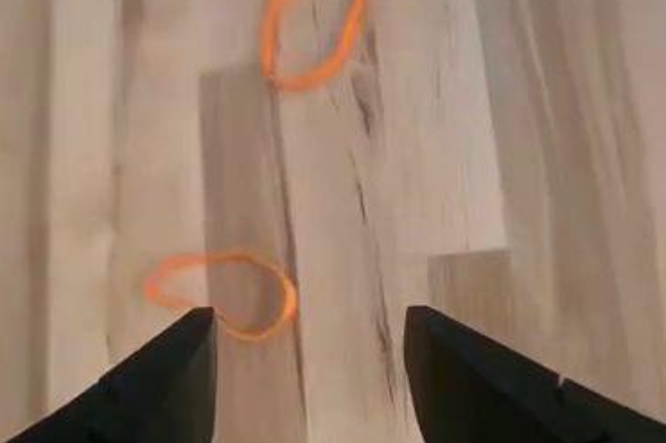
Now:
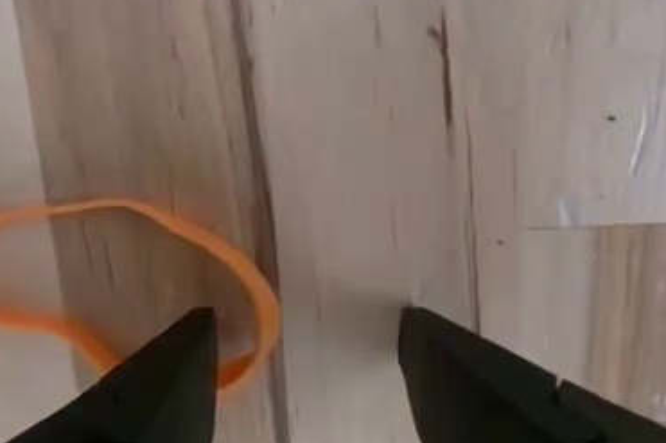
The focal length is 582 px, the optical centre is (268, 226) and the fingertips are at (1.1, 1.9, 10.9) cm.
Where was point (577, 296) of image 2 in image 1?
[425, 286]
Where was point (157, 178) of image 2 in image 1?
[250, 242]
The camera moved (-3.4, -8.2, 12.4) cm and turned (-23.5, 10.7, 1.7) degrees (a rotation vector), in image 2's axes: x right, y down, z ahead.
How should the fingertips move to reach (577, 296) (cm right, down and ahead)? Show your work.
Match in image 1: (425, 286)
Lens distortion: small
With the camera's turn undone = (425, 286) rotated by (23.5, -10.7, -1.7) degrees = (314, 39)
Parallax in x = 314 - 577 = -263 px
Pixels from centre = 314 - 268 = 46 px
Depth = (focal length * move right - pixels from centre * move ahead) / parallax = (582 * (-3.4) - 46 * 12.4) / (-263) = (-1978.8 - 570.4) / (-263) = -2549.2 / (-263) = 9.7 cm
Right of the camera = (x - centre x) * depth / focal length = (577 - 268) * 9.7 / 582 = 5.1 cm
Down from the camera = (y - centre y) * depth / focal length = (296 - 226) * 9.7 / 582 = 1.2 cm
From the fingertips = (right, down, depth) - fingertips = (5.1, 1.2, 9.7) - (1.1, 1.9, 10.9) = (4.0, -0.7, -1.2) cm
Between the fingers? maybe
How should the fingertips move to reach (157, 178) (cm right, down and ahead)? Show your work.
Match in image 1: (250, 242)
Lens distortion: small
With the camera's turn undone = (250, 242) rotated by (23.5, -10.7, -1.7) degrees = (129, -9)
Parallax in y = -9 - 178 = -187 px
Pixels from centre = -9 - 226 = -235 px
Depth = (focal length * move down - pixels from centre * move ahead) / parallax = (582 * (-8.2) - (-235) * 12.4) / (-187) = (-4772.4 - (-2914)) / (-187) = -1858.4 / (-187) = 9.9 cm
Right of the camera = (x - centre x) * depth / focal length = (157 - 268) * 9.9 / 582 = -1.9 cm
Down from the camera = (y - centre y) * depth / focal length = (178 - 226) * 9.9 / 582 = -0.8 cm
From the fingertips = (right, down, depth) - fingertips = (-1.9, -0.8, 9.9) - (1.1, 1.9, 10.9) = (-3.0, -2.7, -1.0) cm
Between the fingers? no
